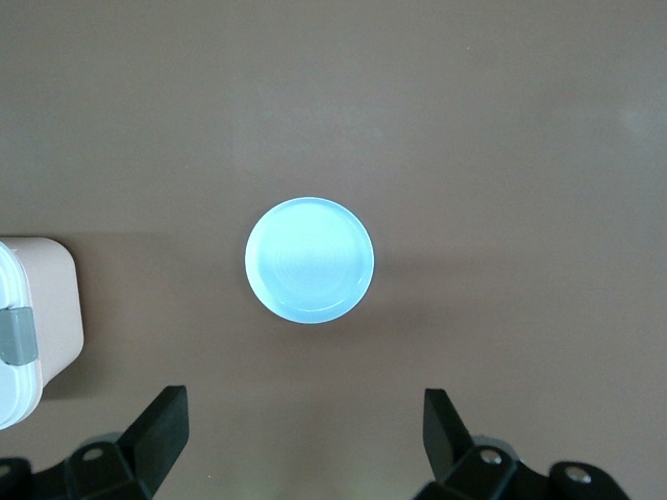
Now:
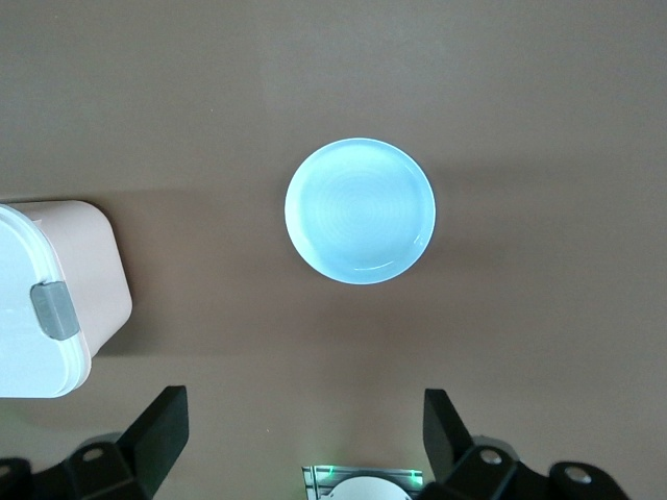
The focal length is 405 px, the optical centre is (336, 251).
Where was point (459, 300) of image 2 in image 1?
[393, 340]
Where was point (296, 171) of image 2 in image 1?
[257, 222]
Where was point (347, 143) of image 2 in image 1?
[303, 201]
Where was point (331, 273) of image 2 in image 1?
[282, 312]
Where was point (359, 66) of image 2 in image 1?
[315, 141]
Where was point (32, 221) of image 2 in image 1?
[10, 249]
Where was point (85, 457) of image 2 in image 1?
on the gripper
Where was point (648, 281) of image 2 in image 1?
[540, 325]
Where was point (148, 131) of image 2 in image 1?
[125, 180]
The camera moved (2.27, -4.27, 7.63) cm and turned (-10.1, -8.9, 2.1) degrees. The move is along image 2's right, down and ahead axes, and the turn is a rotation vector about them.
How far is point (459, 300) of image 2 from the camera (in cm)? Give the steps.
In image 1: (393, 340)
Lens distortion: small
With the camera's turn undone = (393, 340) rotated by (10.1, 8.9, -2.1) degrees = (459, 266)
Parallax in y = 266 − 300 = -34 px
Pixels from centre = 266 − 251 = 15 px
Depth = (focal length × move down − pixels from centre × move ahead) ÷ parallax = (405 × (-4.27) − 15 × 7.63) ÷ (-34) = (-1729.35 − 114.45) ÷ (-34) = -1843.8 ÷ (-34) = 54.2 cm
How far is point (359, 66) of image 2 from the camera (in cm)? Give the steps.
In image 1: (315, 141)
Lens distortion: small
With the camera's turn undone = (315, 141) rotated by (10.1, 8.9, -2.1) degrees = (373, 59)
Parallax in x = 373 − 359 = 14 px
Pixels from centre = 373 − 336 = 37 px
Depth = (focal length × move right − pixels from centre × move ahead) ÷ parallax = (405 × 2.27 − 37 × 7.63) ÷ 14 = (919.35 − 282.31) ÷ 14 = 637.04 ÷ 14 = 45.5 cm
